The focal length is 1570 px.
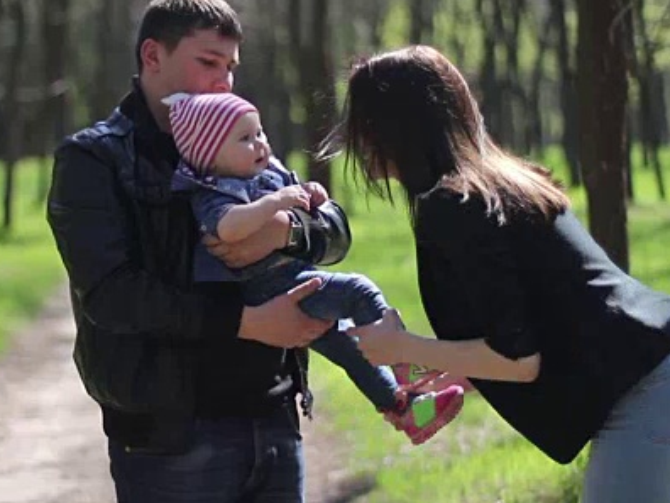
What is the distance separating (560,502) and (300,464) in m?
3.45

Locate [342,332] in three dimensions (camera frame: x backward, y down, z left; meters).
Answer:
(-3.71, 0.19, -0.02)

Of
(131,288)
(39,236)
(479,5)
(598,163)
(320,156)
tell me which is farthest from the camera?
(479,5)

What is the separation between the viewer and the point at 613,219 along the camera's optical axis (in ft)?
27.0

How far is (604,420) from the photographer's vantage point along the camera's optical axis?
3680 mm

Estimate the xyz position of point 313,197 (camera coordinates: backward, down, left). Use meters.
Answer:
(-3.64, -0.13, 0.05)

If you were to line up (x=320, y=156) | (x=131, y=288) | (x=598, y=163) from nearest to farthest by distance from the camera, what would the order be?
(x=131, y=288) < (x=320, y=156) < (x=598, y=163)

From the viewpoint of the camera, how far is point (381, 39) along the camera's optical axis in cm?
5312

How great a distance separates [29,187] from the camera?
44.4m

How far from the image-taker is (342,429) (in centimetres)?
1044

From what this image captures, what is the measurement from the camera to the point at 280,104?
171ft

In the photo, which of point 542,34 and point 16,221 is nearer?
point 16,221

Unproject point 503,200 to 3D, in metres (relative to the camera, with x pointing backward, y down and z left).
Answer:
(-3.55, -0.11, -0.38)

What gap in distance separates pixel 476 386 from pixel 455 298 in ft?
1.02

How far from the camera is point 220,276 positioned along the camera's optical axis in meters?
3.51

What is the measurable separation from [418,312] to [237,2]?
1252 centimetres

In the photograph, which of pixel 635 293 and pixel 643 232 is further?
pixel 643 232

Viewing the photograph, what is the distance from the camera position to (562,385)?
3.65 m

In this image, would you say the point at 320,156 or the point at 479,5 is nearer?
the point at 320,156

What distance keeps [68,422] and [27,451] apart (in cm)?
108

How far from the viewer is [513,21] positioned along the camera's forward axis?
133 feet

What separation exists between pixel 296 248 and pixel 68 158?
1.82 ft

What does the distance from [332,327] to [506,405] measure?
46 centimetres
